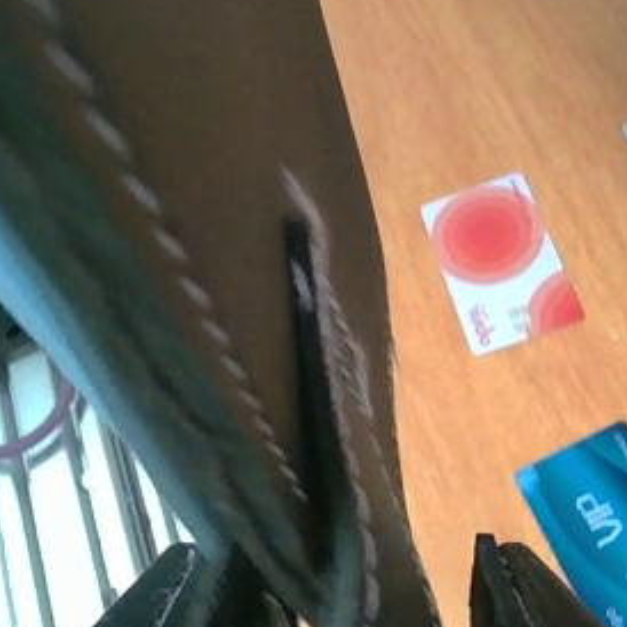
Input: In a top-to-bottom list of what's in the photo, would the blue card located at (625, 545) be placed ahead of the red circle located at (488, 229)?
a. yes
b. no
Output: b
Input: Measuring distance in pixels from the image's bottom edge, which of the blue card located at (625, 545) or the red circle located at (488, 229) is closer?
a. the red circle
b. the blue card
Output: b
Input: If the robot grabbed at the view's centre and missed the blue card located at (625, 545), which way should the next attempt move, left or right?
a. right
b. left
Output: a
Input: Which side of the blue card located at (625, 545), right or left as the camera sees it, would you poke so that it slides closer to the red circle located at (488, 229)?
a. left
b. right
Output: b
